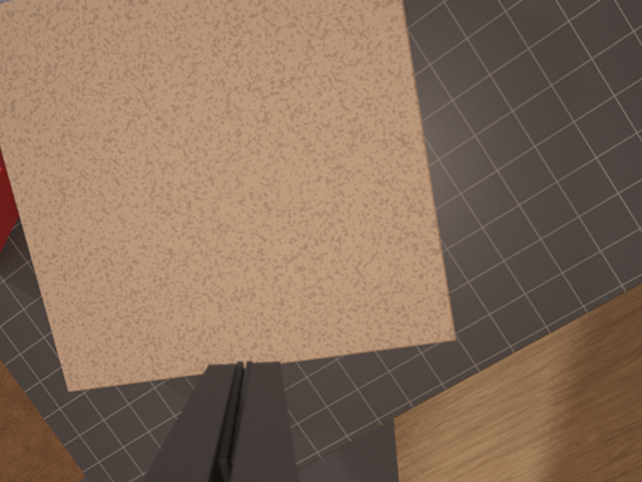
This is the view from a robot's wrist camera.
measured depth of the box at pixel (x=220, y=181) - 17.6 cm
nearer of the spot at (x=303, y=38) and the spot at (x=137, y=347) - the spot at (x=303, y=38)
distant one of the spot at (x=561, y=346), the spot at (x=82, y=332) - the spot at (x=561, y=346)
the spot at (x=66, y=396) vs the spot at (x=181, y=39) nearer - the spot at (x=181, y=39)
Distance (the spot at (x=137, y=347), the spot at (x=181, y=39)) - 13.2 cm
